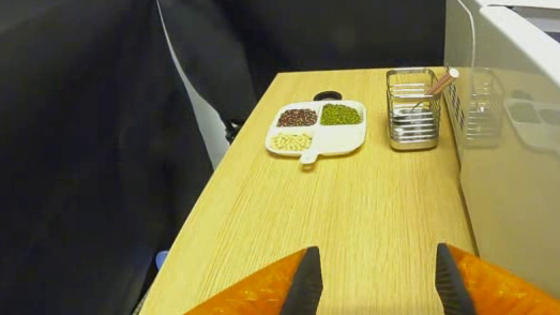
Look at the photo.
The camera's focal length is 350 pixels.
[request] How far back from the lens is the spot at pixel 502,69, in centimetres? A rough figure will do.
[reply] about 21 cm
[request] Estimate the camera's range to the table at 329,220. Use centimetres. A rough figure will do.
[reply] about 40 cm
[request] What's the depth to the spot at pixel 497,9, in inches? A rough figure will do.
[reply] about 9 in
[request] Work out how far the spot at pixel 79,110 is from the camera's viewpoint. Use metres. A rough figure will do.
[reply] about 0.64 m
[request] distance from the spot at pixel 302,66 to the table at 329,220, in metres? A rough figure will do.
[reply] about 0.59 m
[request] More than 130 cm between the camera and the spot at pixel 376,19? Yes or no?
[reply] no
